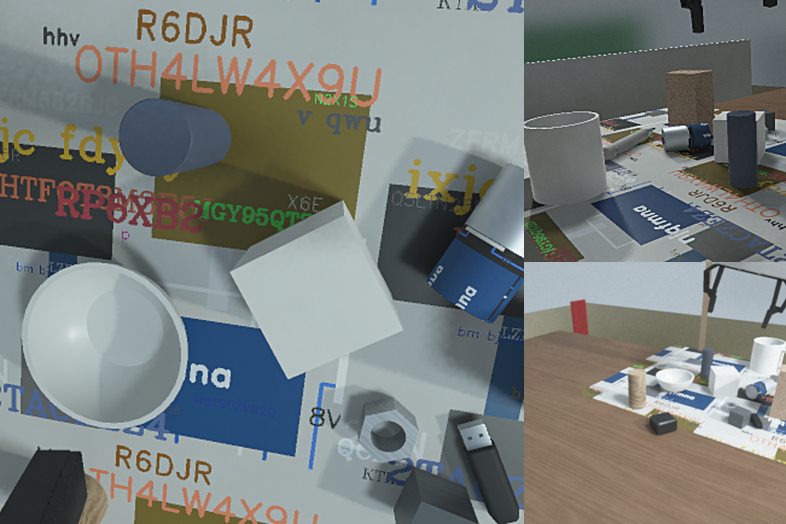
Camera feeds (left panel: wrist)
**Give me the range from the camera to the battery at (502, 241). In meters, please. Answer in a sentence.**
From the viewpoint of this photo, the battery at (502, 241) is 0.218 m away.

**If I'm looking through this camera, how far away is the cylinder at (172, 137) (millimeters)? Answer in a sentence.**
The depth of the cylinder at (172, 137) is 187 mm.

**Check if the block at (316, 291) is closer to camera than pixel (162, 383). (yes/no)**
Yes

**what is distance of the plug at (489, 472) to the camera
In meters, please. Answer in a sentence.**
The plug at (489, 472) appears at a camera distance of 0.265 m.

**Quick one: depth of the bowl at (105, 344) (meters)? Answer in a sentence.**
From where the picture was taken, the bowl at (105, 344) is about 0.286 m away.

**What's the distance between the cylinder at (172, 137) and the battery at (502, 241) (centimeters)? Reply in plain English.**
Straight-line distance, the cylinder at (172, 137) to the battery at (502, 241): 13.7 cm.

